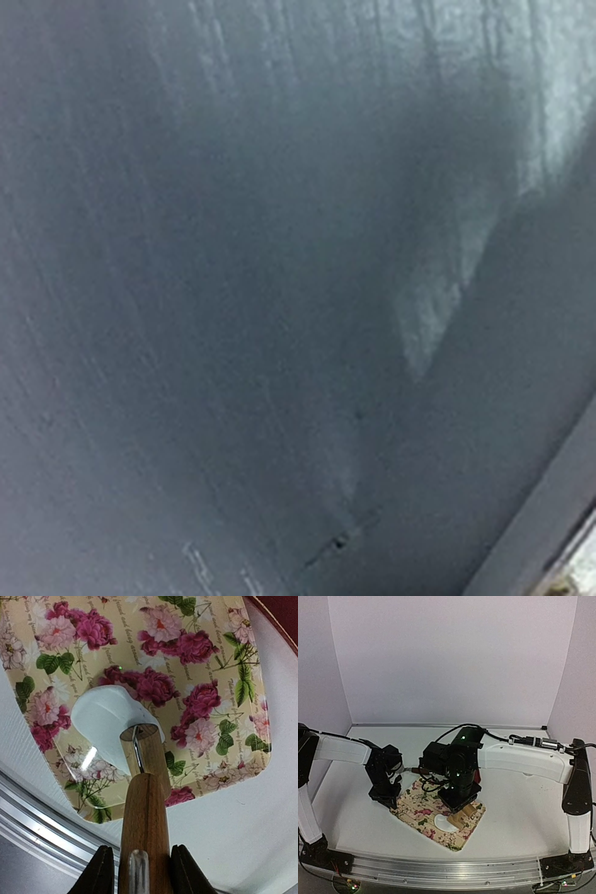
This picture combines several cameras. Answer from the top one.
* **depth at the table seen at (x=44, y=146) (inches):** 2.4
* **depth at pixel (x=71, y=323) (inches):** 2.8
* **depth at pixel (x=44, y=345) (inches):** 2.8
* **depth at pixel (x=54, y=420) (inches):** 3.0
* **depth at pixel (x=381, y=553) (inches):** 3.6
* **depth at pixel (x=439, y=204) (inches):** 2.6
